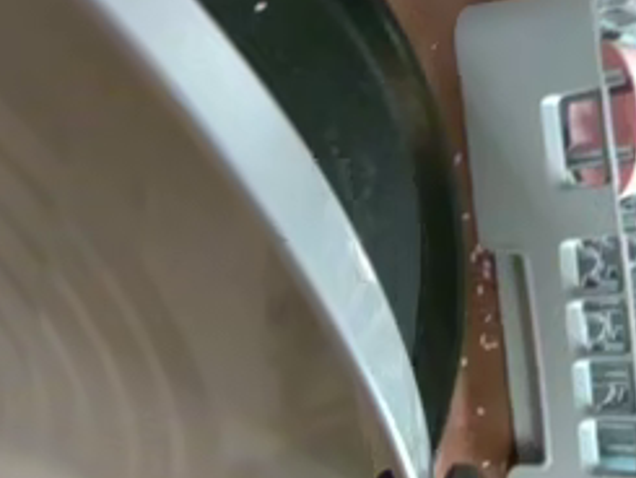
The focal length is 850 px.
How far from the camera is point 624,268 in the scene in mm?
521

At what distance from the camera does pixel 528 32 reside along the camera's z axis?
0.546m

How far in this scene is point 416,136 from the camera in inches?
20.13

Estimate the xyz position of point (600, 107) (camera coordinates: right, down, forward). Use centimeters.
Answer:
(18.2, -8.4, 52.1)

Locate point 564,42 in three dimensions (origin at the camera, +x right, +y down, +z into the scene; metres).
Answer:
(0.161, -0.128, 0.530)

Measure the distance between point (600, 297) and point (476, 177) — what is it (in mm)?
118

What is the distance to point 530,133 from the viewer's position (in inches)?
21.66

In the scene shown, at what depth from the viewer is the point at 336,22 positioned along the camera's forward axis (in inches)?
18.46

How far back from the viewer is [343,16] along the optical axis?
0.473 m

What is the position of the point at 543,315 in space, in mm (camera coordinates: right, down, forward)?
(153, 52, 558)

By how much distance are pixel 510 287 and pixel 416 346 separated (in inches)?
4.61

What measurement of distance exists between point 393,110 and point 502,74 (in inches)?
4.05

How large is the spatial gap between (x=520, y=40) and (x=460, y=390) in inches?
9.27

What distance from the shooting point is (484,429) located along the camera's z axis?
0.561m

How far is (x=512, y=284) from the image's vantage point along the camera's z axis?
585 millimetres

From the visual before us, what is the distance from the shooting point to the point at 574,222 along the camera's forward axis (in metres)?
0.535
